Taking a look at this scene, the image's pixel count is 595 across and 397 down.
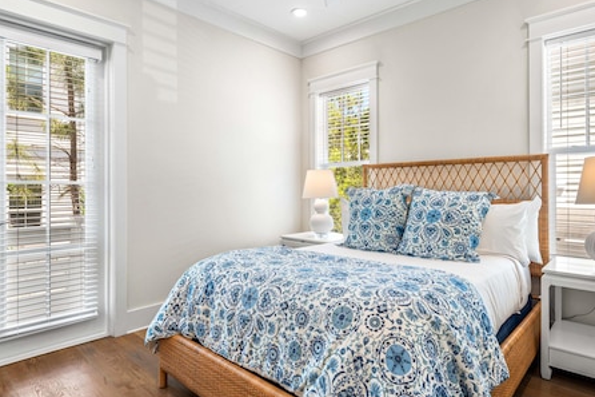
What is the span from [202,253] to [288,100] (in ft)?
6.57

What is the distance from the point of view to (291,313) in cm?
163

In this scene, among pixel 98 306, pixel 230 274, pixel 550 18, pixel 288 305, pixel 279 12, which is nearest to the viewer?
pixel 288 305

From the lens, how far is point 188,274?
2.28 metres

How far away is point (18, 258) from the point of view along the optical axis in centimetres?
270

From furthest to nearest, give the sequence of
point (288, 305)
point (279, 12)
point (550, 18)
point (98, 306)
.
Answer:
point (279, 12), point (98, 306), point (550, 18), point (288, 305)

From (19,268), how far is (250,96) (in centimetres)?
247

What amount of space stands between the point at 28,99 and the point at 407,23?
10.4ft

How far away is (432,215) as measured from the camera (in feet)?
8.38

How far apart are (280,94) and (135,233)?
86.3 inches

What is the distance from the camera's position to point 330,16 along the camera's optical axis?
12.4ft

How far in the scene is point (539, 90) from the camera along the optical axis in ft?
8.83

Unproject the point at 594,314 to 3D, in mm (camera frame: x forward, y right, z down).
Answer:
(2454, 2013, 786)

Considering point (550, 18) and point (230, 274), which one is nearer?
point (230, 274)

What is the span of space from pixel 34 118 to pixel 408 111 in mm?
3021

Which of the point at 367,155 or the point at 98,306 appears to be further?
the point at 367,155

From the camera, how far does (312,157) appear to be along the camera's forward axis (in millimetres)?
4423

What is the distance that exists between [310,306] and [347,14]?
10.3 ft

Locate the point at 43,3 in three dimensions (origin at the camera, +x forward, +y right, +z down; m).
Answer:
(2.67, -1.74, -1.34)

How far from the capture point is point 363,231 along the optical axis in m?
2.87

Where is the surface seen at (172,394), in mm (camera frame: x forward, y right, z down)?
(2221, -711, 1125)

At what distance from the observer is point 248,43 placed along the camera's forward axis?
3.96m

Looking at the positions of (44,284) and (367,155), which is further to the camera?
(367,155)
